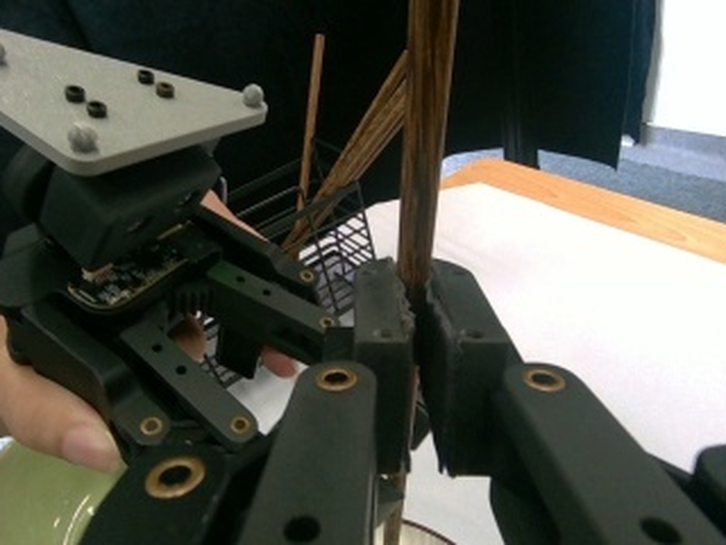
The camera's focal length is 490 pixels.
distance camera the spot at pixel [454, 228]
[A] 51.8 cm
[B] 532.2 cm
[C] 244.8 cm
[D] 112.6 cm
A
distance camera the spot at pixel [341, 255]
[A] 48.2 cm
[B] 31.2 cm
A
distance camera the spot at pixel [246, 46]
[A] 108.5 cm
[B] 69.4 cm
A
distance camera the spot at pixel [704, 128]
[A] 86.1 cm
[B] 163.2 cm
B
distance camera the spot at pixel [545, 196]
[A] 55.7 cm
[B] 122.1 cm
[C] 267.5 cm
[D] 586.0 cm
A
